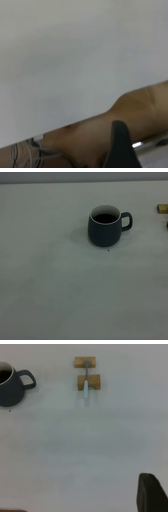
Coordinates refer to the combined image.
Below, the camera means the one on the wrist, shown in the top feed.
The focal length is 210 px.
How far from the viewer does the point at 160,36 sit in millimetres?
483

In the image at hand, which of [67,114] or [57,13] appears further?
[57,13]

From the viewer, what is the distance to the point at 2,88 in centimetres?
46.0

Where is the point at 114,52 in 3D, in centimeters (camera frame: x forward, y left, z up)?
(47.6, -6.8, 7.0)

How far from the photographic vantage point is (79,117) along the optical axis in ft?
1.474

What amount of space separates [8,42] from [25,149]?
64.6cm

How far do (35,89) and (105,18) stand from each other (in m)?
0.222

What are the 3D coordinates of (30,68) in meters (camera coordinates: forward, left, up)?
(0.469, 0.117, 0.035)

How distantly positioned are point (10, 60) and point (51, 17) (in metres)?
0.133

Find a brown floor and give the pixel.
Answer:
(145, 108)

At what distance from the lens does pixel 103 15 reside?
1.614 feet

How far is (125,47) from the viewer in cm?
47.9

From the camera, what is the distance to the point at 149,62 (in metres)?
0.472

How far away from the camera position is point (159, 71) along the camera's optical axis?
46.9cm

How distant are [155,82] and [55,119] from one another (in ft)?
0.747

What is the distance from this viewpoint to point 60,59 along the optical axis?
1.551ft
